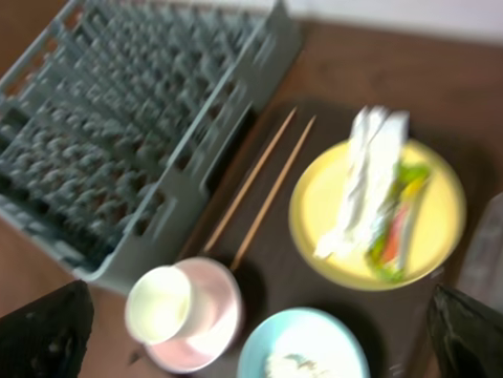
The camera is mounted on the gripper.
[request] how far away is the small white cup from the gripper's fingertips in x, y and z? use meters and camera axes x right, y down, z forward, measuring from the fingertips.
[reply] (-0.096, 0.105, 0.282)
